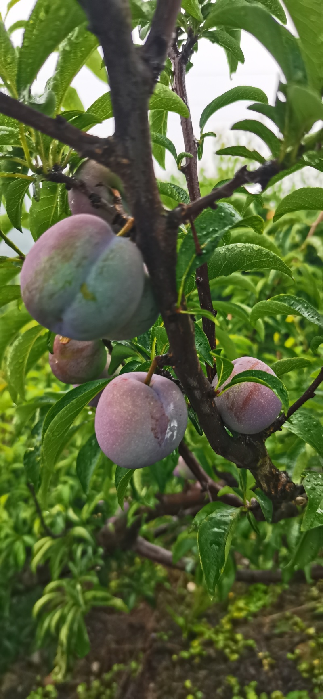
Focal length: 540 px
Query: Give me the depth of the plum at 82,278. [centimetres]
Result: about 21.1 centimetres
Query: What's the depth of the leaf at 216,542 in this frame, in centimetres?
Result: about 36.8 centimetres
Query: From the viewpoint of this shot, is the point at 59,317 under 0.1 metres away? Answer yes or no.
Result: no
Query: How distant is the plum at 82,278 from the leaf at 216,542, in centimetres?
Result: about 23.4 centimetres
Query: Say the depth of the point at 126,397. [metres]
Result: about 0.291 metres
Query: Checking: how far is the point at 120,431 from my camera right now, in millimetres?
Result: about 289 millimetres
